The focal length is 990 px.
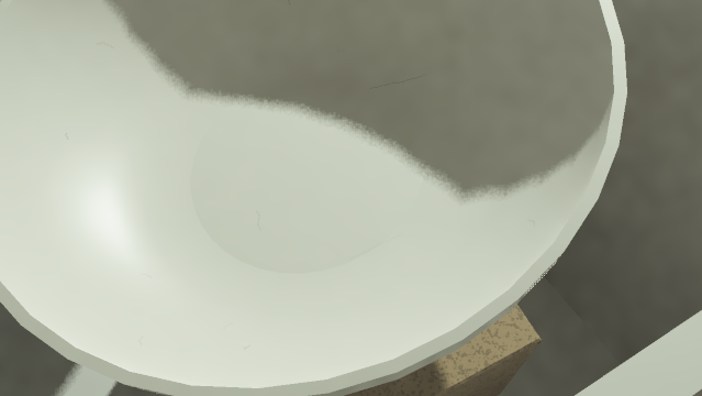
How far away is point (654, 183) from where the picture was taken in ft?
1.073

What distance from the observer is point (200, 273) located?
276 millimetres

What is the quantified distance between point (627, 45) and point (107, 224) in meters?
0.167

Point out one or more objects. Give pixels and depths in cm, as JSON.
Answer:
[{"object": "bowl", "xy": [285, 139], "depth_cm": 29.6}]

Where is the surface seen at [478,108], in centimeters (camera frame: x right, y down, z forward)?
(3.7, -2.6, 28.7)

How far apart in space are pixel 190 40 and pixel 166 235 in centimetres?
6.6

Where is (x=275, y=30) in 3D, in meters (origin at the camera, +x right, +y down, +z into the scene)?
(-0.024, -0.053, 0.314)

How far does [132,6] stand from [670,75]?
0.165 meters

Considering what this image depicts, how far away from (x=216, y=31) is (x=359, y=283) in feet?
0.323

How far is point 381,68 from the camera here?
30.3 centimetres

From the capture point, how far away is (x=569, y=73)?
0.263 metres

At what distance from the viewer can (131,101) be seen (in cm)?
30.1

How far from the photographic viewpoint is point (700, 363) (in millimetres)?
208

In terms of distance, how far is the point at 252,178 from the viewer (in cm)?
29.0

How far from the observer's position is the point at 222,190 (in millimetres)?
290
